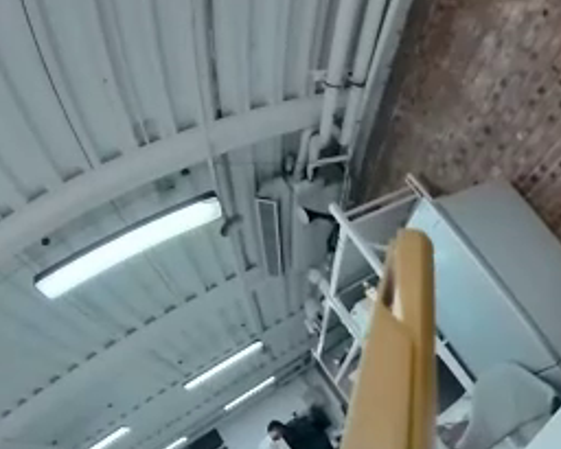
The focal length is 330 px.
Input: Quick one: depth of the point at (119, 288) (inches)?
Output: 120.1in.
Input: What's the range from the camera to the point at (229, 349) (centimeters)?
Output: 481.4cm.
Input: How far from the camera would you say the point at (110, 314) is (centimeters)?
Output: 321.6cm.
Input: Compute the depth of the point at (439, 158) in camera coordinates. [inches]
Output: 76.9in.
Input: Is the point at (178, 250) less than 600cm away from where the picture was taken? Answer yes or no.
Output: Yes.
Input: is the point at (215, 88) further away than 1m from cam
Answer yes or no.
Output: Yes.
